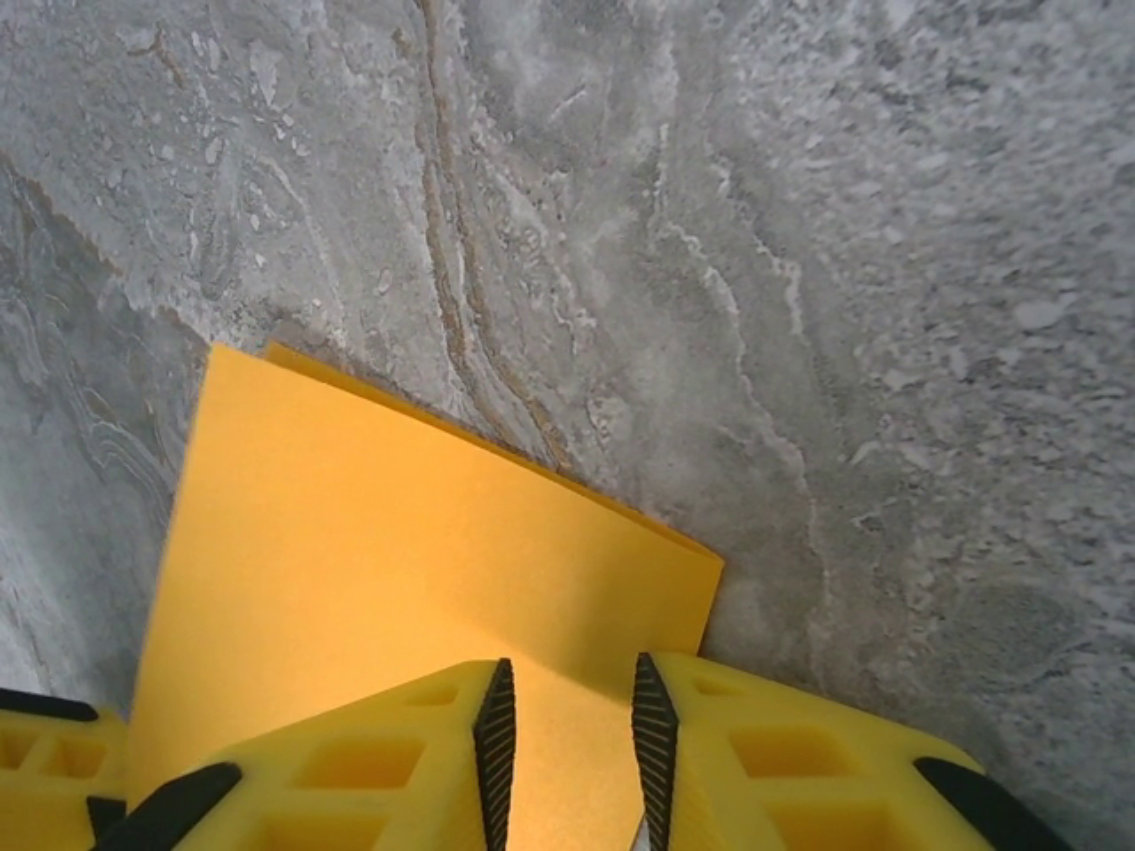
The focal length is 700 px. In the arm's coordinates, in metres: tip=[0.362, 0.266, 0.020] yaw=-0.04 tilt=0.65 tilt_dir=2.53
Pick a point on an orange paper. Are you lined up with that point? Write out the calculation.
Orange paper: pixel (360, 548)
Going straight down, the gripper lands at: (592, 676)
Error right in the image ≈ -0.044 m
Error up in the image ≈ 0.013 m
Image right, in the arm's axes = (cos(yaw), sin(yaw)) = (cos(-0.04), sin(-0.04)) = (0.999, -0.040)
Image up, in the arm's axes = (-sin(yaw), cos(yaw)) = (0.040, 0.999)
Move = error right · image right + error up · image up = -0.044 · (0.999, -0.040) + 0.013 · (0.040, 0.999) = (-0.043, 0.015) m
Target = tip + move = (0.362, 0.266) + (-0.043, 0.015) = (0.319, 0.281) m
Distance to move = √((-0.043)² + 0.015²) = 0.046 m
Lined up (within 0.02 m)? 0.046 ≥ 0.02, so no
